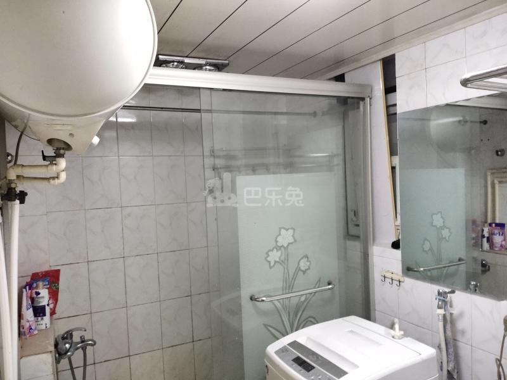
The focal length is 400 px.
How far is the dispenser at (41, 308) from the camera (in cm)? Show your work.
Endpoints: (39, 281), (42, 330)
Physical size ≈ 25.5 cm
Size in the image = √((42 − 39)² + (330 − 281)²) = 49 px
Distance from the camera = focal length × physical size / size in the image = 400 × 25.5 / 49 = 208.2 cm
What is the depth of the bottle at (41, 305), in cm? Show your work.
Endpoints: (38, 281), (42, 330)
Physical size ≈ 25.5 cm
Size in the image = √((42 − 38)² + (330 − 281)²) = 49 px
Distance from the camera = focal length × physical size / size in the image = 400 × 25.5 / 49 = 208.2 cm
